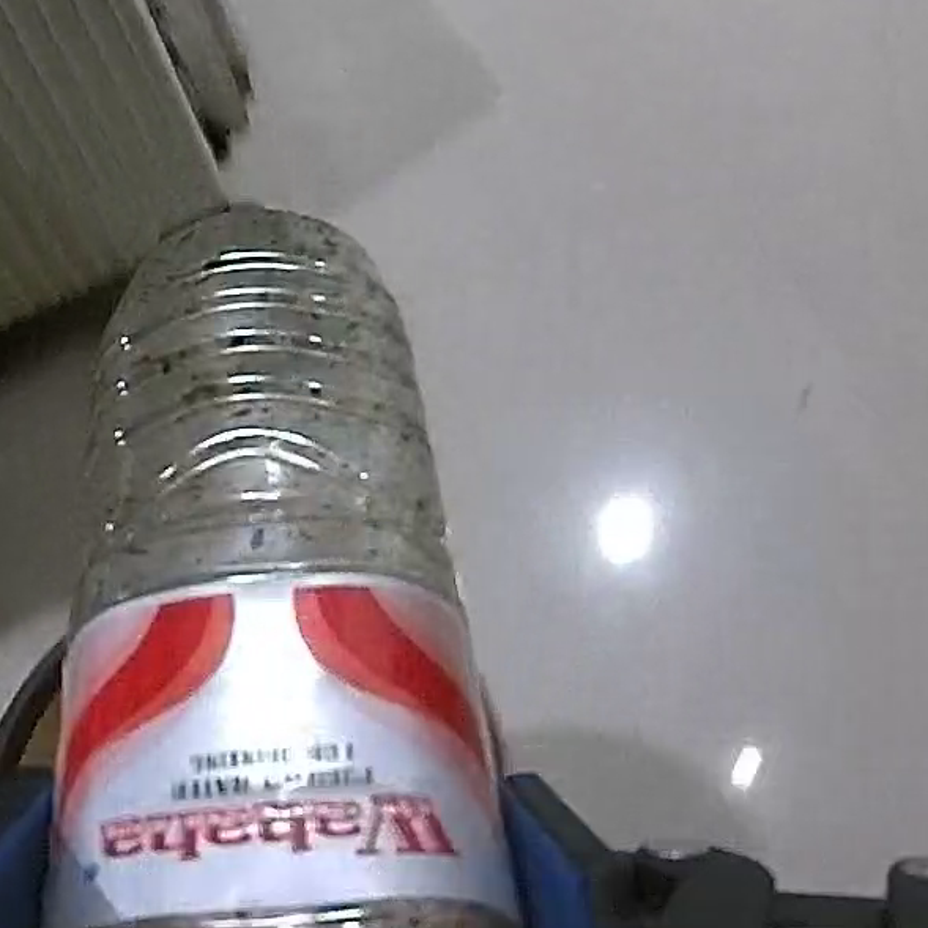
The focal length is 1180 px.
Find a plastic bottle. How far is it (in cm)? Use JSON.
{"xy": [278, 887], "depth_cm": 10.2}
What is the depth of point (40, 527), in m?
0.96
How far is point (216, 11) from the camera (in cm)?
111.3
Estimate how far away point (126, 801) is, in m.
0.11
